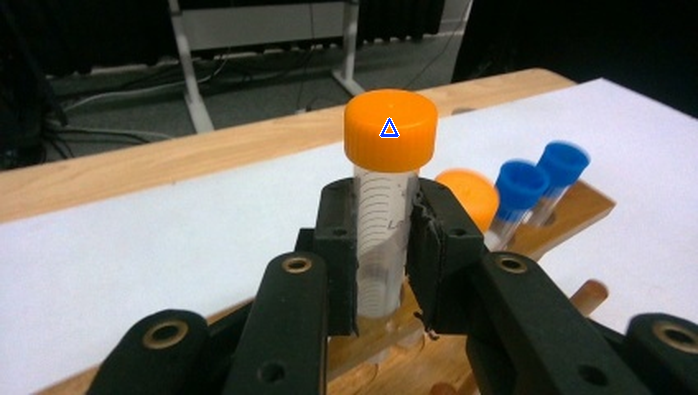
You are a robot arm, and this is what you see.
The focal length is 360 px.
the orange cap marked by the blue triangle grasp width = 18 millimeters
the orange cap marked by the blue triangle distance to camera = 66 millimeters
